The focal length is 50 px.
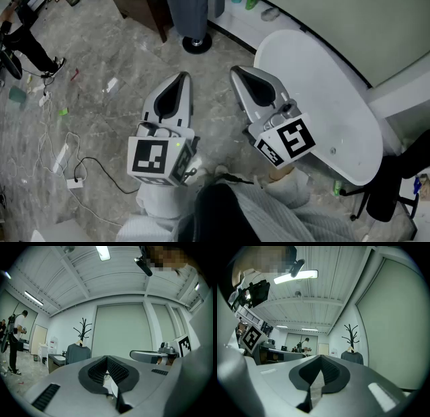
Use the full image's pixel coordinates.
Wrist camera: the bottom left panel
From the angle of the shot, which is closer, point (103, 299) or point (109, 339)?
point (109, 339)

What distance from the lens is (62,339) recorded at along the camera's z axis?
159.6cm

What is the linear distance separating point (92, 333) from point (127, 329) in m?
1.006

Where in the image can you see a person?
(15, 343)

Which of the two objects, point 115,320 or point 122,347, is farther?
point 115,320

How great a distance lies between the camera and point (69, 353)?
74.7cm

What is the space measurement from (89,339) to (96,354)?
0.460 meters

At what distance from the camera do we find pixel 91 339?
1.361 metres

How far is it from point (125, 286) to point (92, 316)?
56.26 inches

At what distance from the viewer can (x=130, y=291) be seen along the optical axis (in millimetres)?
1220

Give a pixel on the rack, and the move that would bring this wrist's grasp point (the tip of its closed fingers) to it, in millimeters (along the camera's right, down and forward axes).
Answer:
(83, 329), offset (-493, -92, 909)

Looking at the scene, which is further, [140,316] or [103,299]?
[103,299]

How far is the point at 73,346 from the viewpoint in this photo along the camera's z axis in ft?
2.672

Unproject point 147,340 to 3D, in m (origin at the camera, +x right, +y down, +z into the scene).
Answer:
(1.044, 0.245, 1.074)

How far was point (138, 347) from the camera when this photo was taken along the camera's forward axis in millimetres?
1079

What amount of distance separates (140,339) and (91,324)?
1.381 m

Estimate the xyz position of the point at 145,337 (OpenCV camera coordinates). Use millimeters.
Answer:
(1019, 178, 1103)

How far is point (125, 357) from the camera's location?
1085 millimetres

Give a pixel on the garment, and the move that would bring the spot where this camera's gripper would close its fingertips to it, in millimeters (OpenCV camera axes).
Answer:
(78, 354), offset (-505, 366, 654)

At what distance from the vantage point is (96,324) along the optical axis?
1566 millimetres
